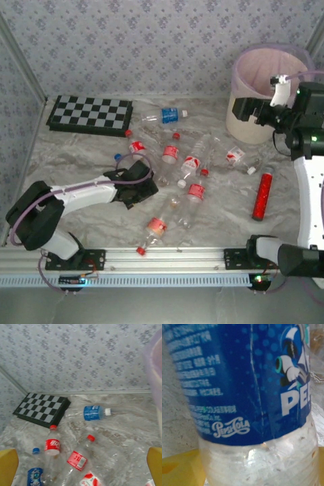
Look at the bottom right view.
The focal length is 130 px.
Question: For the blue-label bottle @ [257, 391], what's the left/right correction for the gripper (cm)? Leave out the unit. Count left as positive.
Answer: 0.2

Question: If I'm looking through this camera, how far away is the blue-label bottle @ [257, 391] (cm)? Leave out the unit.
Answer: 5.7

